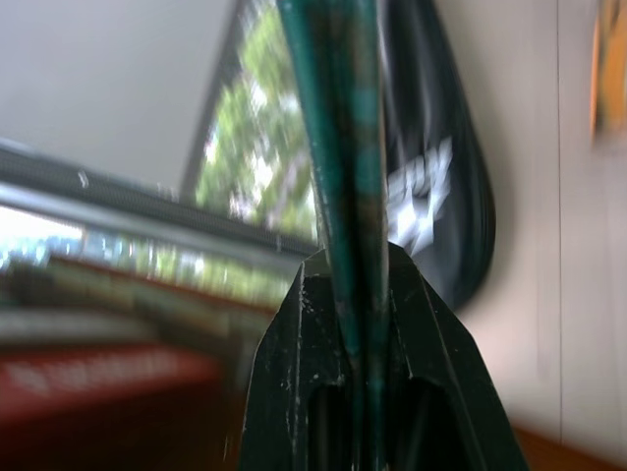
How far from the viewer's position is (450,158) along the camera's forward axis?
41.9cm

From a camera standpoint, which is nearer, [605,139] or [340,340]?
[340,340]

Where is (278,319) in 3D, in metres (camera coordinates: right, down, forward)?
(-0.006, 0.014, 0.067)

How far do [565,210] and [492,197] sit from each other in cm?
7.2

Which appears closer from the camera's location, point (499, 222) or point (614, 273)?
point (614, 273)

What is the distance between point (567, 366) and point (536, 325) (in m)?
0.039

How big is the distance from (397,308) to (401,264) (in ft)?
0.038

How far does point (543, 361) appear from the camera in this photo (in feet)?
1.056

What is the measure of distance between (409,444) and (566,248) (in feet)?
1.087

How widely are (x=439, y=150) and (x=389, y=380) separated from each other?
40.6 cm

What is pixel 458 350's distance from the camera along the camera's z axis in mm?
60

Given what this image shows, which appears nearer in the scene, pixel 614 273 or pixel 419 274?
pixel 419 274

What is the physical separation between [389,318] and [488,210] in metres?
0.367

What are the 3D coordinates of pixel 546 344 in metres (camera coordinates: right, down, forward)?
(0.196, 0.092, 0.322)

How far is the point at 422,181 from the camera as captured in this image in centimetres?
45.1

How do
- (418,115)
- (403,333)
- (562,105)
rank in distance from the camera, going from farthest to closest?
(418,115)
(562,105)
(403,333)

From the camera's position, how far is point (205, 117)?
76.2 centimetres

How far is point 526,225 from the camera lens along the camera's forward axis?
359mm

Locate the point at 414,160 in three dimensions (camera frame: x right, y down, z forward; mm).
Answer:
(120, -89, 462)

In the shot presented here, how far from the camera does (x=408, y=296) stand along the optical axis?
68 mm

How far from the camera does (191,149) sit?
0.758 metres

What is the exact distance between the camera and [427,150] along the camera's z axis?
44.4cm

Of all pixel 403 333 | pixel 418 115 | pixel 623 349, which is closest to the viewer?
pixel 403 333
